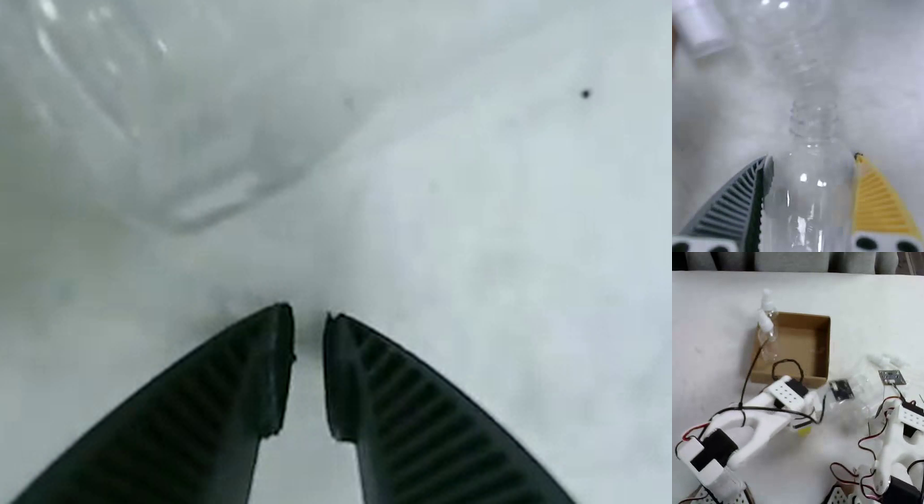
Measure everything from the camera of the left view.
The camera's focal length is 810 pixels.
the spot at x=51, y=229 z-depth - 0.133 metres
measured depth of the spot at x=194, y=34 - 0.121 metres
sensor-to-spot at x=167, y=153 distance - 0.127 metres
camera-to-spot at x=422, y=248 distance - 0.134 metres
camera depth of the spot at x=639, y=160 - 0.127 metres
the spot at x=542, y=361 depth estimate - 0.141 metres
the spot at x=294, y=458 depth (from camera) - 0.149 metres
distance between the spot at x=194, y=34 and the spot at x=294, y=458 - 0.077 metres
